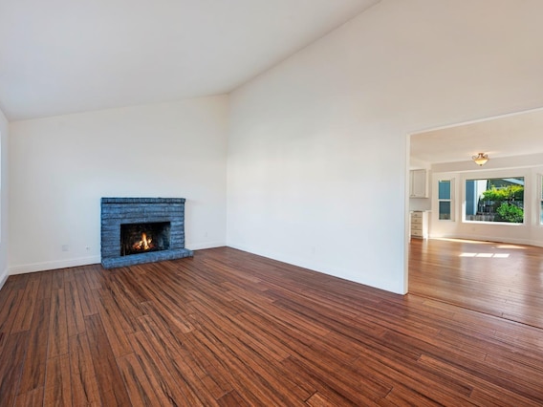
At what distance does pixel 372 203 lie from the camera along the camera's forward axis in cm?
344

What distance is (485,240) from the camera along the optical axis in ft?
25.3

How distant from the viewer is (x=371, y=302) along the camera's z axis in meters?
2.93

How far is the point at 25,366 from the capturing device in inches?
75.6

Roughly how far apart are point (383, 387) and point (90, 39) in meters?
3.61

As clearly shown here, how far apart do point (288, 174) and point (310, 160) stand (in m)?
0.57

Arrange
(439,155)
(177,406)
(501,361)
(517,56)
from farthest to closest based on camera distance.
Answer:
1. (439,155)
2. (517,56)
3. (501,361)
4. (177,406)

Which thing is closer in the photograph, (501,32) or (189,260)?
(501,32)

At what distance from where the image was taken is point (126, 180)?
16.9 feet

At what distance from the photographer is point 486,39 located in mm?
2436

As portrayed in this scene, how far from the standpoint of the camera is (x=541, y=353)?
194 cm

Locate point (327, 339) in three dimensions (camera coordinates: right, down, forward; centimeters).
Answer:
(47, 114, 219)

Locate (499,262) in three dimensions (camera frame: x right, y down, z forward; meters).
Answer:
(4.37, 1.13, 4.84)

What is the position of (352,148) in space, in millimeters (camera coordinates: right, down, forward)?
(1151, -778, 3678)

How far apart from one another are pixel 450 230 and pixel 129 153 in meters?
9.39

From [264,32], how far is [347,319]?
3.72m

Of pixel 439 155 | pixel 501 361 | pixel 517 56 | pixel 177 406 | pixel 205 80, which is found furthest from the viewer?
pixel 439 155

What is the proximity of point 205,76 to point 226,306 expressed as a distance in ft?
12.2

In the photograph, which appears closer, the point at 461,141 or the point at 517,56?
the point at 517,56

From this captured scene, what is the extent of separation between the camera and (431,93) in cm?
285

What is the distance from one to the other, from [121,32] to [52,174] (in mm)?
3057

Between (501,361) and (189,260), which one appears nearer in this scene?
(501,361)

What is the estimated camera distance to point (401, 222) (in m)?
3.14
